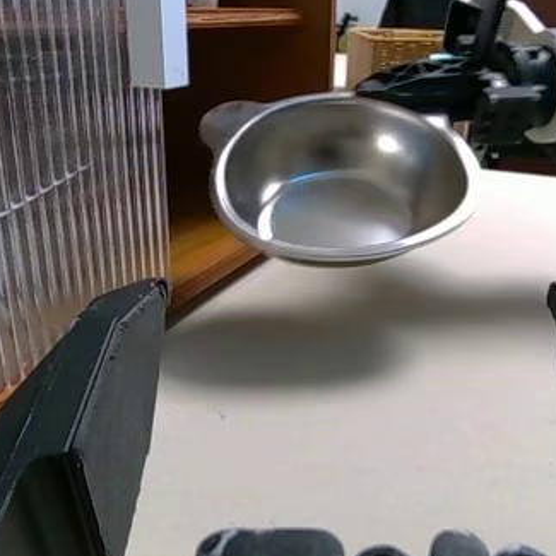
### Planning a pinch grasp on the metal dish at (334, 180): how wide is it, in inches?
5.5 in

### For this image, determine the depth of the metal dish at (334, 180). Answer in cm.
40.1 cm

